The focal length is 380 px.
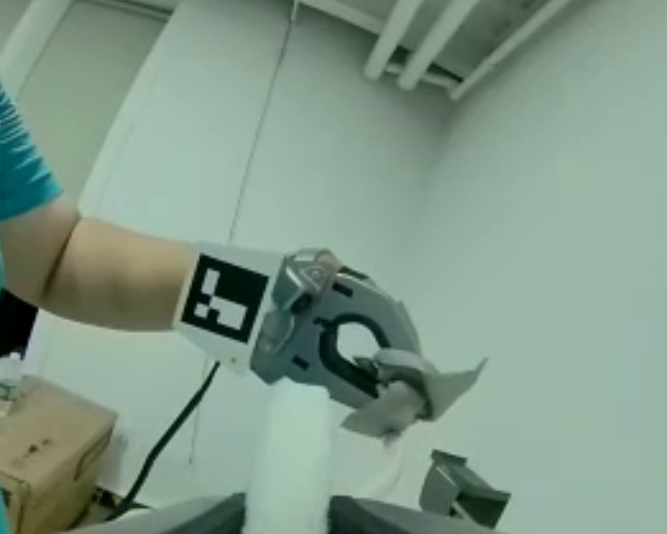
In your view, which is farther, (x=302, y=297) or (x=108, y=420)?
(x=108, y=420)

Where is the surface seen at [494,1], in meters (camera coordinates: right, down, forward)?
(0.780, -1.286, 1.625)

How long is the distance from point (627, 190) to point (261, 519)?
92.4 cm

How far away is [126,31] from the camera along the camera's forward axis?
6.286 feet

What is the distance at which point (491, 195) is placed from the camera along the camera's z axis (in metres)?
1.29

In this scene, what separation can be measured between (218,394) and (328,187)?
44.72 inches

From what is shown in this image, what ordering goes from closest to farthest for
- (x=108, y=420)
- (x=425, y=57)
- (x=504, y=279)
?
(x=504, y=279)
(x=108, y=420)
(x=425, y=57)

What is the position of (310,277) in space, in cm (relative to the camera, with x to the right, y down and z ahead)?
(-1.6, 0.7, 26.1)

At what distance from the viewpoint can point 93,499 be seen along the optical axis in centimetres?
152.4

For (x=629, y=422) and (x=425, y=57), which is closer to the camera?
(x=629, y=422)

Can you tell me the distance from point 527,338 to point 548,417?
21.2 centimetres

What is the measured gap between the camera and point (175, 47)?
1.81m

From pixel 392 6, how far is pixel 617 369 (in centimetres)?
201.1

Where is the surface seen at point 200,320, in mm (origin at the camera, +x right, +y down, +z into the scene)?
(-90, 35, 248)

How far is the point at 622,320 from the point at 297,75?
1841 millimetres

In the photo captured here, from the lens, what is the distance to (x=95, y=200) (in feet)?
5.46

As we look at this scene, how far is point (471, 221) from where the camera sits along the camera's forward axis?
1.37 meters

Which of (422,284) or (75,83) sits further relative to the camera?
(75,83)

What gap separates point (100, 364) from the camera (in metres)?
1.59

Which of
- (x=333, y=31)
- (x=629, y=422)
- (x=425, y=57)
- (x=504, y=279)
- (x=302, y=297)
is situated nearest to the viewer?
(x=302, y=297)

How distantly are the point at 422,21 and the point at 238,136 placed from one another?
1100mm

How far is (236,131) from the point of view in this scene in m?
1.83

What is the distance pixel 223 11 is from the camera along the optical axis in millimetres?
1878
